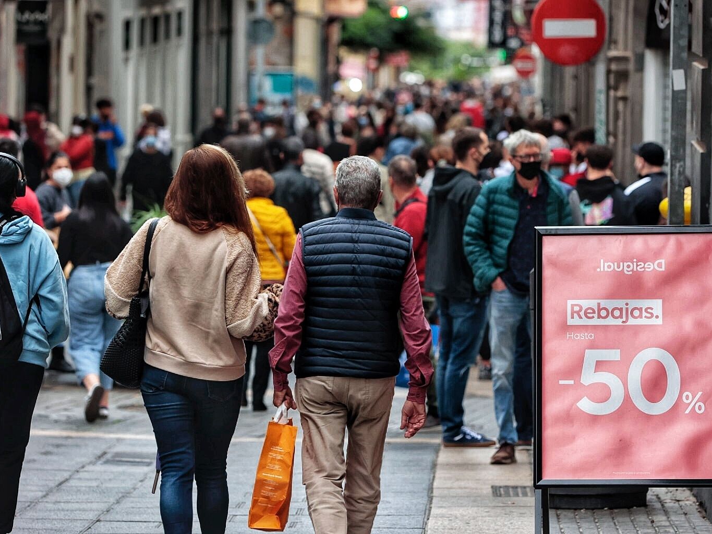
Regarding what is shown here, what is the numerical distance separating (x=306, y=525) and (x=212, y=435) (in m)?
2.58

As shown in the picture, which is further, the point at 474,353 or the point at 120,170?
the point at 120,170

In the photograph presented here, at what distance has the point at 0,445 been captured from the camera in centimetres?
1203

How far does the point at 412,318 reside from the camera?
38.4ft

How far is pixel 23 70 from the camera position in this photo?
50981 millimetres

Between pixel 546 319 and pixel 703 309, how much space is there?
63cm

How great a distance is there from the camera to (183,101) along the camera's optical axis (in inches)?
2541

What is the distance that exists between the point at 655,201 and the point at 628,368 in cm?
801

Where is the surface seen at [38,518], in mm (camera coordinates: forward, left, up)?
(14151, 1559, -1235)

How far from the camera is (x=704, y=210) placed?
605 inches

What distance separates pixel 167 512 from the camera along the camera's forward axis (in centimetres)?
1129

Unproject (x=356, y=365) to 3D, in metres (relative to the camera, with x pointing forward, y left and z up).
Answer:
(11.43, 0.00, -0.39)

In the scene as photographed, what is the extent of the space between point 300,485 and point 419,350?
4.55 m

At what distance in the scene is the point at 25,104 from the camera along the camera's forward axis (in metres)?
51.4

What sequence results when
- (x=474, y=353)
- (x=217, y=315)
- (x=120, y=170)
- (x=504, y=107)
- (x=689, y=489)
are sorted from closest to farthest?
1. (x=217, y=315)
2. (x=689, y=489)
3. (x=474, y=353)
4. (x=120, y=170)
5. (x=504, y=107)

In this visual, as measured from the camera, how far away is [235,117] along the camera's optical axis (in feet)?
223

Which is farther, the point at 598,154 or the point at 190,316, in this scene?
the point at 598,154

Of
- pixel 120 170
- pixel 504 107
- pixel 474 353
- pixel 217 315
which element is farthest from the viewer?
pixel 504 107

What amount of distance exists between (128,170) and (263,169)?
36.3ft

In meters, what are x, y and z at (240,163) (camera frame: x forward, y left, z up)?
(23.68, 0.95, 0.85)

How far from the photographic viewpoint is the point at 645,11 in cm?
2923

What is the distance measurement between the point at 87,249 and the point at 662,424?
9.38 m
